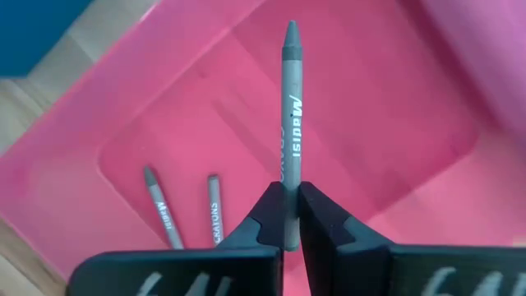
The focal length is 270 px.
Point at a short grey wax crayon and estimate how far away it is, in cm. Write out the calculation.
Location: (291, 50)
Edge pixels: (290, 250), (292, 21)
Size in the image = √((292 - 290)² + (250 - 21)²) = 229 px
True size ≈ 8.6 cm
Distance = focal length · true size / size in the image = 270 · 8.6 / 229 = 10.1 cm
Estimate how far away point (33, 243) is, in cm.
22.3
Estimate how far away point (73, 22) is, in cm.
18.6
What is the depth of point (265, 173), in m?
0.198
